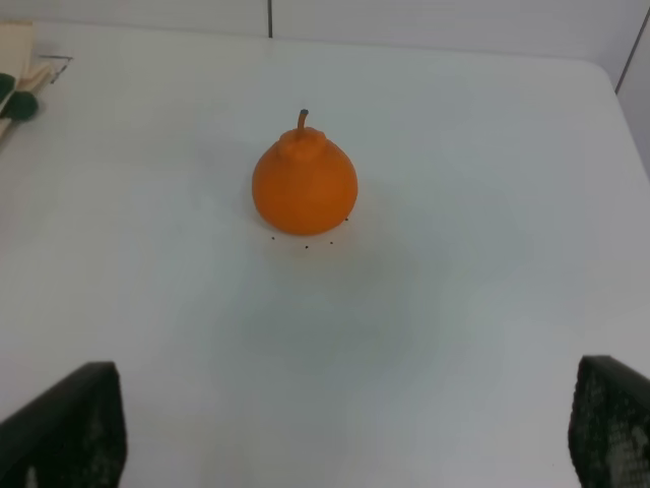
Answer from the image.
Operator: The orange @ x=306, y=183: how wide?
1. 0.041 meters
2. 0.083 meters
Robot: 2.
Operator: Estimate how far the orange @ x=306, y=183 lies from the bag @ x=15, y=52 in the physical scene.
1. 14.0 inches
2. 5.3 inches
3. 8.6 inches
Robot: 1.
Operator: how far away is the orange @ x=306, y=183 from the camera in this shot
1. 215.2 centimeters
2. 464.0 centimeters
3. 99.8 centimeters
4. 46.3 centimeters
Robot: 4.
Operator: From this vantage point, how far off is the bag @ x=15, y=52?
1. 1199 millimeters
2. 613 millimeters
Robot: 2.
